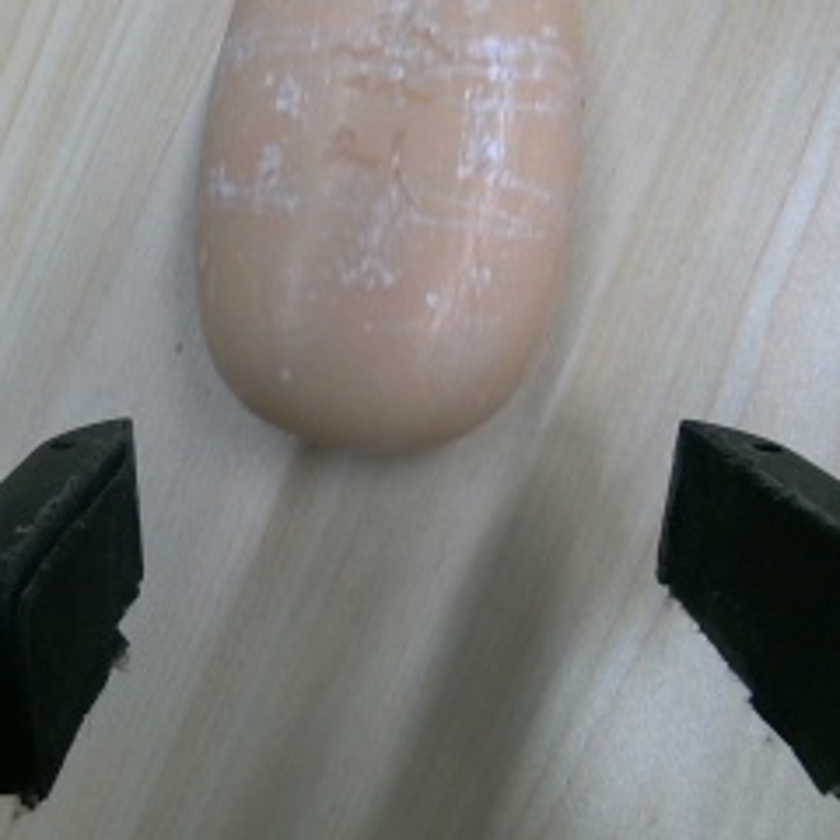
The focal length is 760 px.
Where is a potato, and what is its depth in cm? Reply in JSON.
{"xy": [383, 211], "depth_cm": 10.7}
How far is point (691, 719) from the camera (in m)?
0.125
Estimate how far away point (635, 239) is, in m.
0.130
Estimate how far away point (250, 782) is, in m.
0.132
